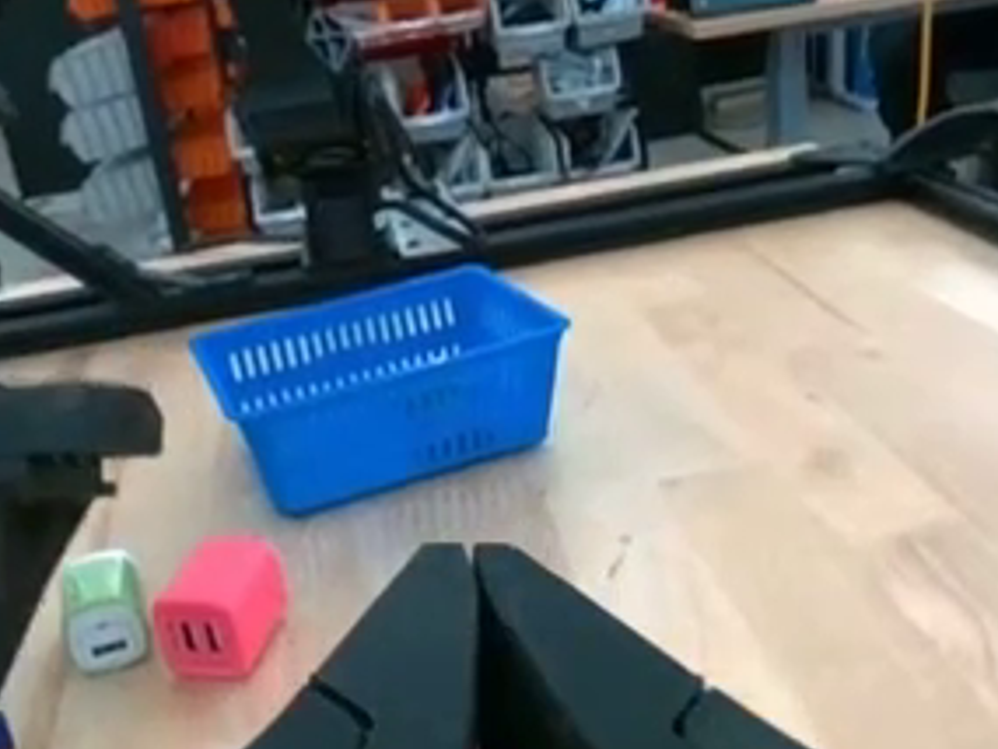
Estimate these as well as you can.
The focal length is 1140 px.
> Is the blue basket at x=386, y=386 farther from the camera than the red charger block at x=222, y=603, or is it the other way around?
My answer is the blue basket.
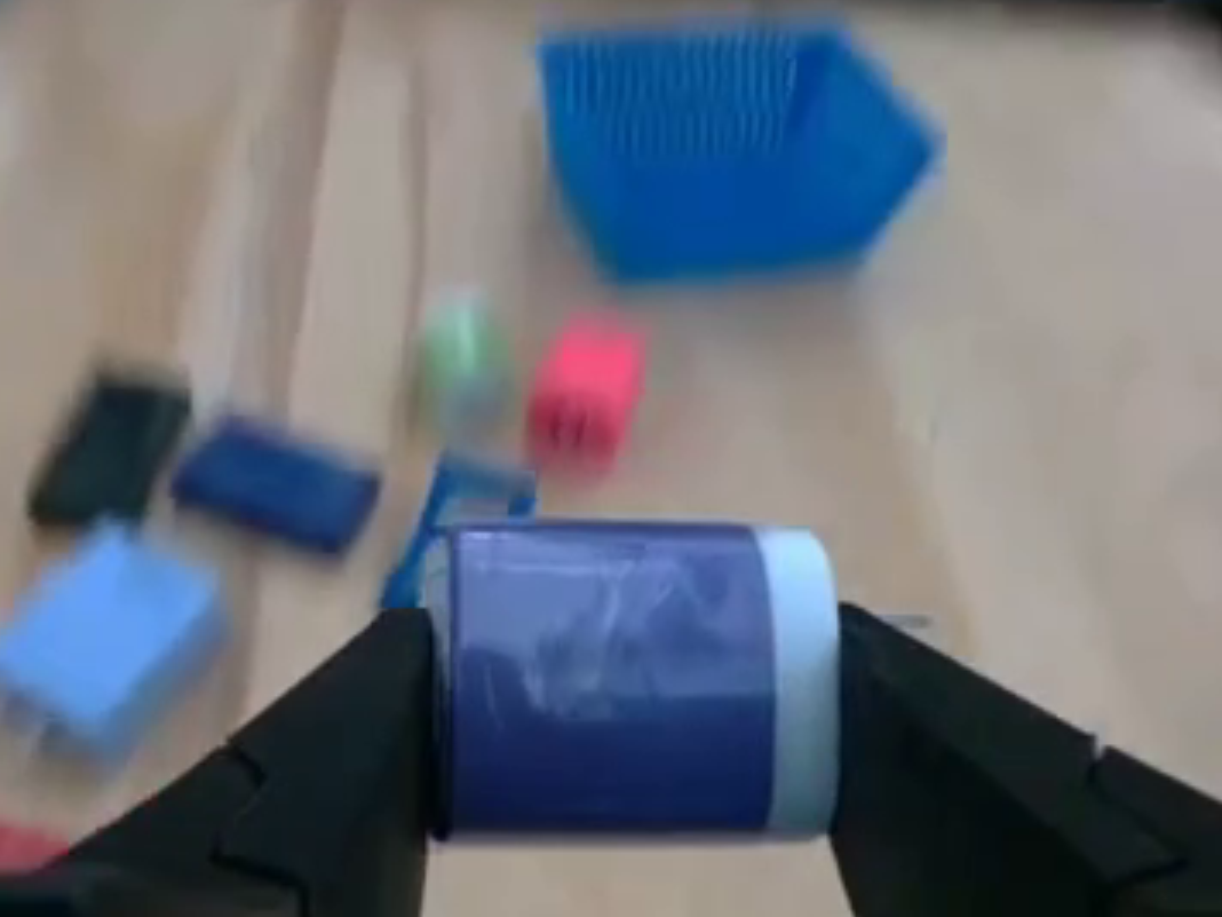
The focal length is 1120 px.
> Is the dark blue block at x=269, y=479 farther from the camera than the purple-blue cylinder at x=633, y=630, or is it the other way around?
My answer is the dark blue block.
